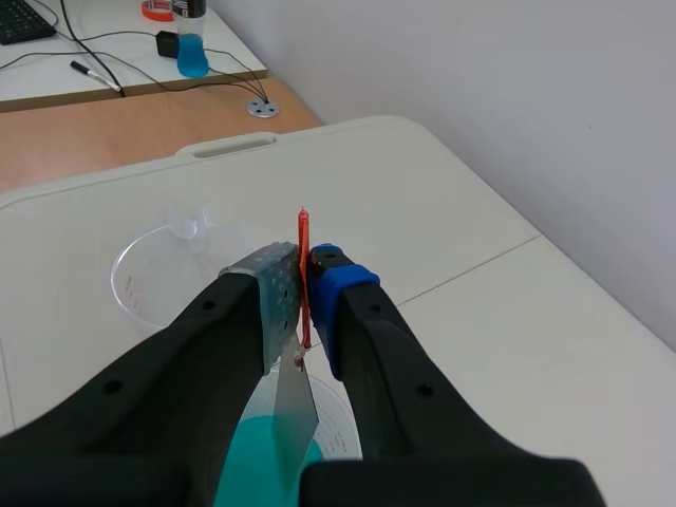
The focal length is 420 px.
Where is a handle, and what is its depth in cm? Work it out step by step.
Pixel: (230, 145)
Edges: (181, 155), (277, 135)
Size in the image = √((277 − 181)² + (155 − 135)²) = 98 px
Actual size ≈ 12.3 cm
Distance from the camera = focal length × actual size ÷ size in the image = 420 × 12.3 ÷ 98 = 52.7 cm
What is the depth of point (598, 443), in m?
0.358
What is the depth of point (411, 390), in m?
0.065
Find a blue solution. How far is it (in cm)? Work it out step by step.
Pixel: (193, 66)
Edges: (193, 34), (193, 77)
Size in the image = 77 − 34 = 43 px
Actual size ≈ 9.1 cm
Distance from the camera = focal length × actual size ÷ size in the image = 420 × 9.1 ÷ 43 = 88.9 cm
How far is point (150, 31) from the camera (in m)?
1.034
